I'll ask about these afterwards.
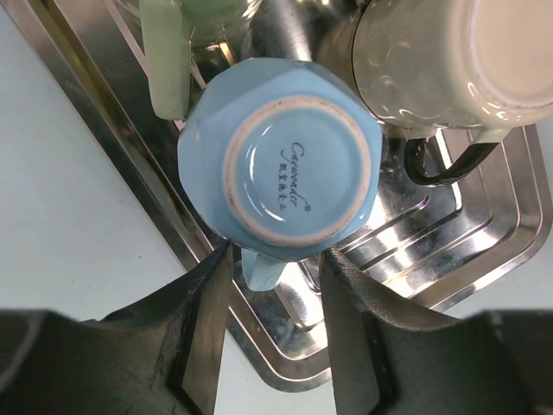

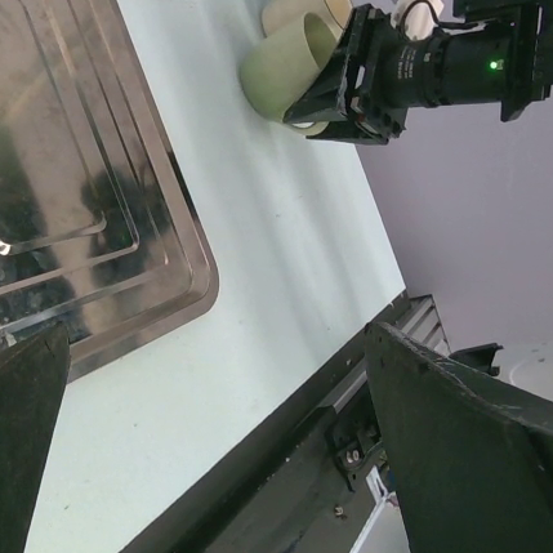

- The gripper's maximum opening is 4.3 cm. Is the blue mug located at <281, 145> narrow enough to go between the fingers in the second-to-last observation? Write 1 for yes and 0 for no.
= 0
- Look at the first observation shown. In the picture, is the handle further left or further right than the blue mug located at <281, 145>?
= left
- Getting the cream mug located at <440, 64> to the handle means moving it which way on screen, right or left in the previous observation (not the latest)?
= left
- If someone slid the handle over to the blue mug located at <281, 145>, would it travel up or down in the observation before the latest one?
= down
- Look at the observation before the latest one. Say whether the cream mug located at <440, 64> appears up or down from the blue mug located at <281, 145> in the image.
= up
